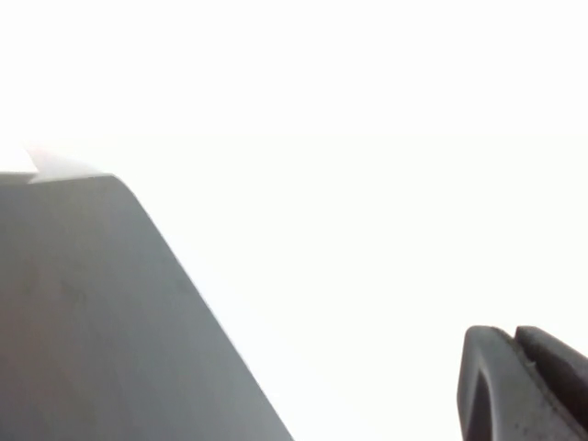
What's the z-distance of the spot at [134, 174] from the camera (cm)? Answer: about 60.7cm
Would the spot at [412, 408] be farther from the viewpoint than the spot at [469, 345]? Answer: yes
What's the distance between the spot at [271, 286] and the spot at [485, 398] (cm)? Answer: about 54.5cm
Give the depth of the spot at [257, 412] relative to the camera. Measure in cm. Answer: about 58.6cm
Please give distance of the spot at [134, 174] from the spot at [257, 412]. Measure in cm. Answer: about 28.6cm
